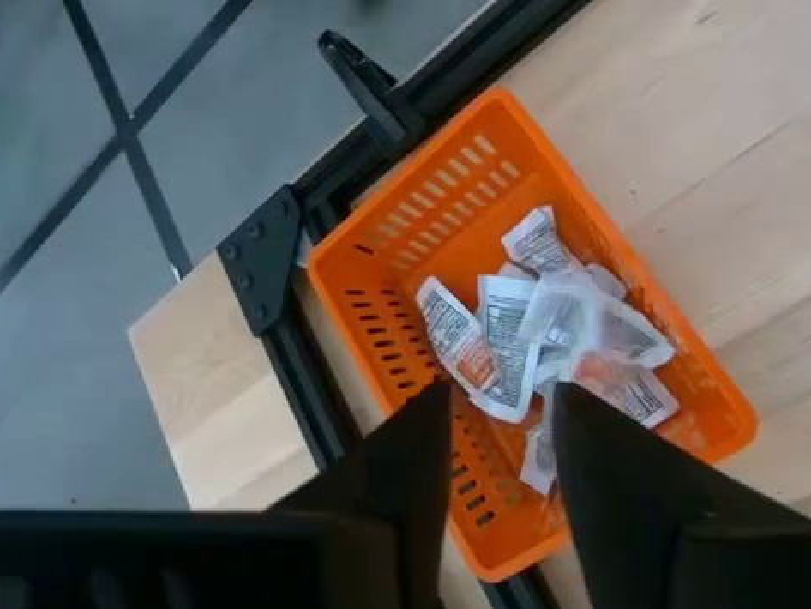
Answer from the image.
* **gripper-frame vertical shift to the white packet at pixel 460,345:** Down by 5 centimetres.
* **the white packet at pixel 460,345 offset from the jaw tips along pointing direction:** 14 centimetres.
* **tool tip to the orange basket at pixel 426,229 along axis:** 16 centimetres.
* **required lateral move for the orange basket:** Left.
